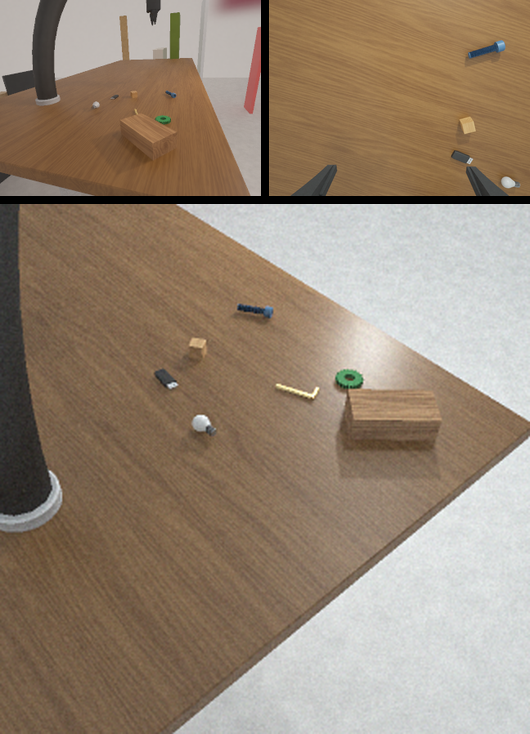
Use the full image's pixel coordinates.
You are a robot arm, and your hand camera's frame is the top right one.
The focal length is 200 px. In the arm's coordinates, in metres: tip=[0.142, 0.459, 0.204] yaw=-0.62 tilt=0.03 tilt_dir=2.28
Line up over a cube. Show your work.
Cube: at (467, 125)
Spot straight below the gripper: (406, 72)
Error right in the image: about 0.119 m
Error up in the image: about -0.094 m
Image right, in the arm's axes = (cos(yaw), sin(yaw)) = (cos(-0.62), sin(-0.62)) = (0.814, -0.581)
Image up, in the arm's axes = (-sin(yaw), cos(yaw)) = (0.581, 0.814)
Move = error right * image right + error up * image up = 0.119 * (0.814, -0.581) + (-0.094) * (0.581, 0.814) = (0.042, -0.146) m
Target = tip + move = (0.142, 0.459) + (0.042, -0.146) = (0.184, 0.313) m
Length of the move = sqrt(0.042^2 + (-0.146)^2) = 0.152 m
Lined up already (within 0.02 m)? 0.152 >= 0.02, so no
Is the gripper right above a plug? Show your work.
Plug: at (461, 157)
Spot straight below the gripper: (406, 72)
Error right in the image: about 0.120 m
Error up in the image: about -0.177 m
Image right, in the arm's axes = (cos(yaw), sin(yaw)) = (cos(-0.62), sin(-0.62)) = (0.814, -0.581)
Image up, in the arm's axes = (-sin(yaw), cos(yaw)) = (0.581, 0.814)
Move = error right * image right + error up * image up = 0.120 * (0.814, -0.581) + (-0.177) * (0.581, 0.814) = (-0.005, -0.214) m
Target = tip + move = (0.142, 0.459) + (-0.005, -0.214) = (0.137, 0.245) m
Length of the move = sqrt((-0.005)^2 + (-0.214)^2) = 0.214 m
Lined up (within 0.02 m)? 0.214 >= 0.02, so no
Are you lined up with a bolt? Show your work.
Bolt: at (488, 49)
Spot straight below the gripper: (406, 72)
Error right in the image: about 0.141 m
Error up in the image: about 0.045 m
Image right, in the arm's axes = (cos(yaw), sin(yaw)) = (cos(-0.62), sin(-0.62)) = (0.814, -0.581)
Image up, in the arm's axes = (-sin(yaw), cos(yaw)) = (0.581, 0.814)
Move = error right * image right + error up * image up = 0.141 * (0.814, -0.581) + 0.045 * (0.581, 0.814) = (0.141, -0.045) m
Target = tip + move = (0.142, 0.459) + (0.141, -0.045) = (0.283, 0.414) m
Length of the move = sqrt(0.141^2 + (-0.045)^2) = 0.148 m
Lined up (within 0.02 m)? 0.148 >= 0.02, so no
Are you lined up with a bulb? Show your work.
Bulb: at (509, 183)
Spot straight below the gripper: (406, 72)
Error right in the image: about 0.223 m
Error up in the image: about -0.228 m
Image right, in the arm's axes = (cos(yaw), sin(yaw)) = (cos(-0.62), sin(-0.62)) = (0.814, -0.581)
Image up, in the arm's axes = (-sin(yaw), cos(yaw)) = (0.581, 0.814)
Move = error right * image right + error up * image up = 0.223 * (0.814, -0.581) + (-0.228) * (0.581, 0.814) = (0.049, -0.315) m
Target = tip + move = (0.142, 0.459) + (0.049, -0.315) = (0.191, 0.144) m
Length of the move = sqrt(0.049^2 + (-0.315)^2) = 0.319 m
Lined up (within 0.02 m)? 0.319 >= 0.02, so no
